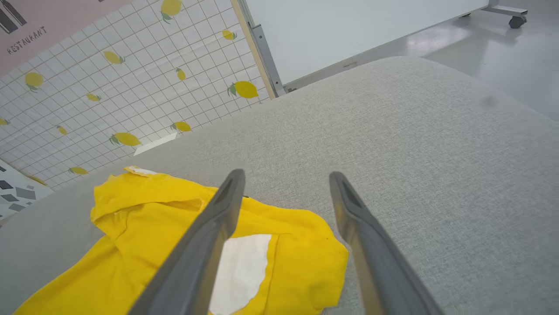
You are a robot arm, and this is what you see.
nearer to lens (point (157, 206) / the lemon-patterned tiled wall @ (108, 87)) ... point (157, 206)
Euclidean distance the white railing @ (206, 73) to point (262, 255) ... not in view
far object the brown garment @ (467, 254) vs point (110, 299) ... no brown garment in view
